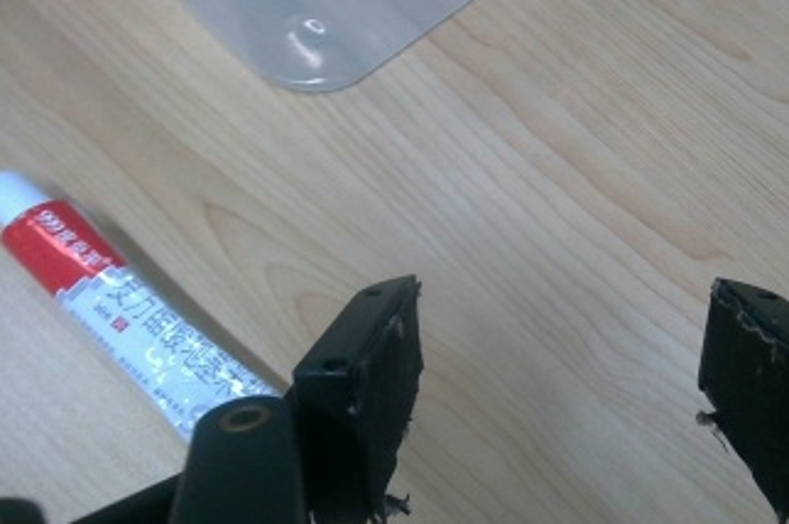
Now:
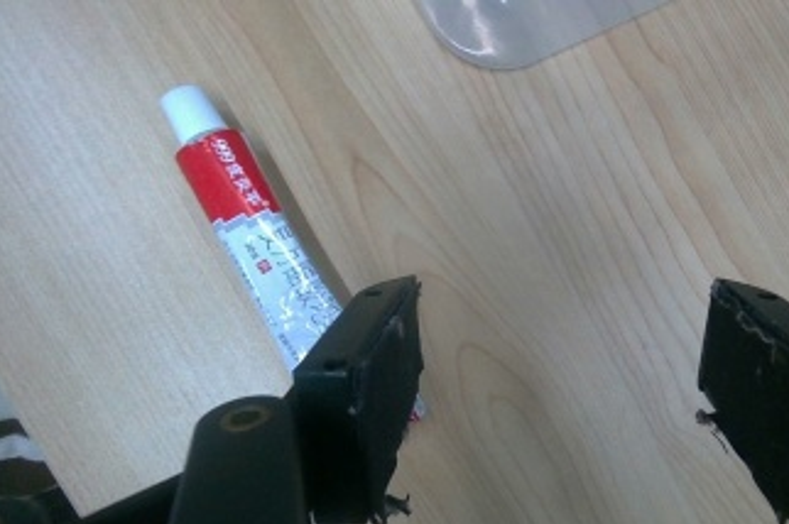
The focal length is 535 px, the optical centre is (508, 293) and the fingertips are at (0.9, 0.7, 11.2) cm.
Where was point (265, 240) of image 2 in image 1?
[115, 297]
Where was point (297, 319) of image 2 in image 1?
[169, 368]
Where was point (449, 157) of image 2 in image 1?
[303, 180]
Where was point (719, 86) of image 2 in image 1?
[549, 53]
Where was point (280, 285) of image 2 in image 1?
[142, 338]
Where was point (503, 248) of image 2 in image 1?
[381, 250]
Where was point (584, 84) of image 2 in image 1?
[419, 83]
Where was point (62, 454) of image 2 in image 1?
out of view
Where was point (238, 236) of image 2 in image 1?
[85, 300]
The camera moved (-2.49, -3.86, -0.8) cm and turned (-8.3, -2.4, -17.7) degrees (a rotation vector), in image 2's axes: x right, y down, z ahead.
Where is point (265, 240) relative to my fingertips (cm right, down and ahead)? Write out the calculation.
In image 1: (115, 297)
Lens distortion: small
Without the rotation = (115, 297) rotated by (8.3, 2.4, 17.7) degrees = (168, 105)
Shift in y = 105 - 240 = -135 px
Pixels from centre = 105 - 293 = -188 px
Depth = (focal length * move down - pixels from centre * move ahead) / shift = (535 * (-3.86) - (-188) * (-0.8)) / (-135) = (-2065.1 - 150.4) / (-135) = -2215.5 / (-135) = 16.4 cm
Right of the camera = (x - centre x) * depth / focal length = (265 - 508) * 16.4 / 535 = -7.4 cm
Down from the camera = (y - centre y) * depth / focal length = (240 - 293) * 16.4 / 535 = -1.6 cm
From the fingertips = (right, down, depth) - fingertips = (-7.4, -1.6, 16.4) - (0.9, 0.7, 11.2) = (-8.3, -2.3, 5.2) cm
Between the fingers? no
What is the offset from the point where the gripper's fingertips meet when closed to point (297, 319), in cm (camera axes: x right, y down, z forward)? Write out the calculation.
In image 1: (169, 368)
Lens distortion: small
Without the rotation = (169, 368) rotated by (8.3, 2.4, 17.7) degrees = (203, 190)
Shift in y = 190 - 319 = -129 px
Pixels from centre = 190 - 293 = -103 px
Depth = (focal length * move down - pixels from centre * move ahead) / shift = (535 * (-3.86) - (-103) * (-0.8)) / (-129) = (-2065.1 - 82.4) / (-129) = -2147.5 / (-129) = 16.6 cm
Right of the camera = (x - centre x) * depth / focal length = (297 - 508) * 16.6 / 535 = -6.5 cm
Down from the camera = (y - centre y) * depth / focal length = (319 - 293) * 16.6 / 535 = 0.8 cm
From the fingertips = (right, down, depth) - fingertips = (-6.5, 0.8, 16.6) - (0.9, 0.7, 11.2) = (-7.4, 0.1, 5.4) cm
Between the fingers? no
